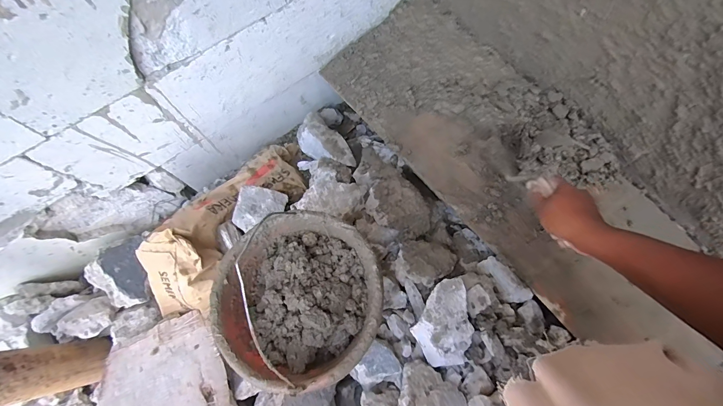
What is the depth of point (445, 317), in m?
0.51
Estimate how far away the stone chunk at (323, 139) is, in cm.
83.4
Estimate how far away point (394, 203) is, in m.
0.67
